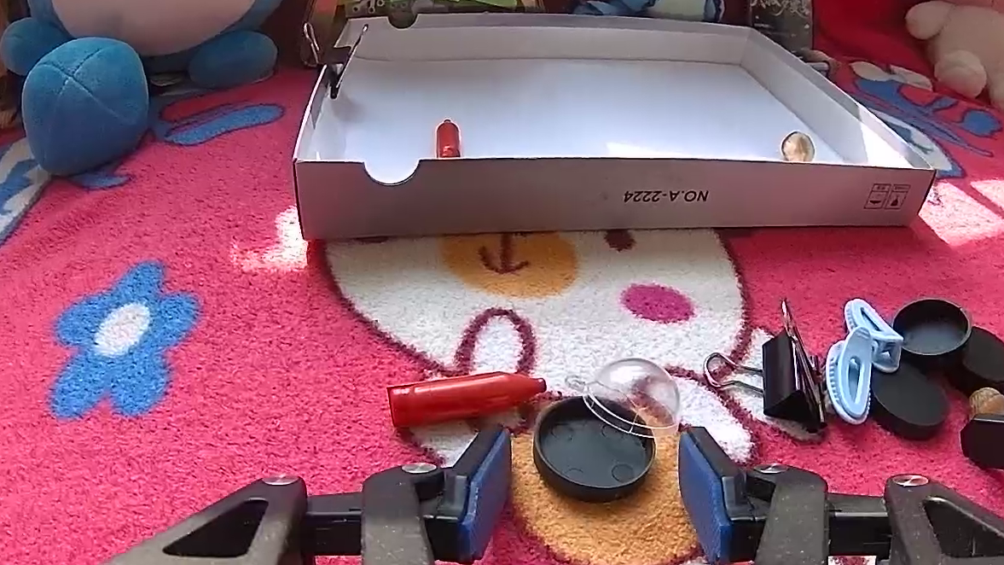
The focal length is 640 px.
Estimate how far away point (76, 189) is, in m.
0.241
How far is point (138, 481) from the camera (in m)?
0.141
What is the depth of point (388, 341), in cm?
20.3
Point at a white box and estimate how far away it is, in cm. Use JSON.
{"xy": [602, 199], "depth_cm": 25.6}
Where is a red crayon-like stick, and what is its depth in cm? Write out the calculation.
Position in the image: (466, 398)
Edge pixels: (390, 409), (546, 385)
Size in the image = √((546 − 390)² + (409 − 385)²) = 158 px
Real size ≈ 4.7 cm
Distance from the camera = focal length × real size ÷ size in the image = 640 × 4.7 ÷ 158 = 19.0 cm
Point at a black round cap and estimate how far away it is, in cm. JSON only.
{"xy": [593, 460], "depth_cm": 17.3}
